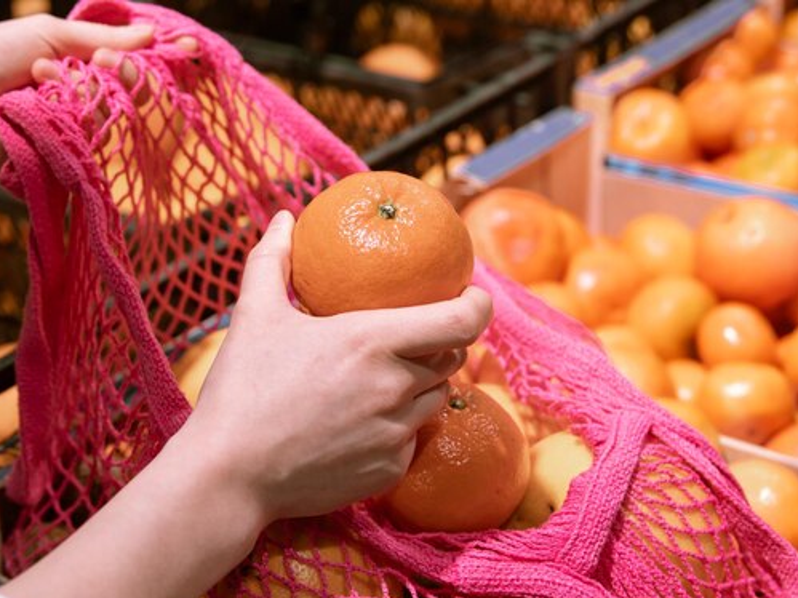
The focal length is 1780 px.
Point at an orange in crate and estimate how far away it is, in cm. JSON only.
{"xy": [754, 251], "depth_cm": 124.9}
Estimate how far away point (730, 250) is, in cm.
125.7
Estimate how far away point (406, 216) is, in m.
0.82
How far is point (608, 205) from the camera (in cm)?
147.0
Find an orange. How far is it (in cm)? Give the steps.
Location: (379, 245)
Endpoints: (291, 255), (469, 237)
Span in the image = sqrt((469 - 291)**2 + (255 - 237)**2) = 179 px
Real span ~ 8.1 cm
Depth = focal length * real span / span in the image = 1780 * 8.1 / 179 = 80.5 cm
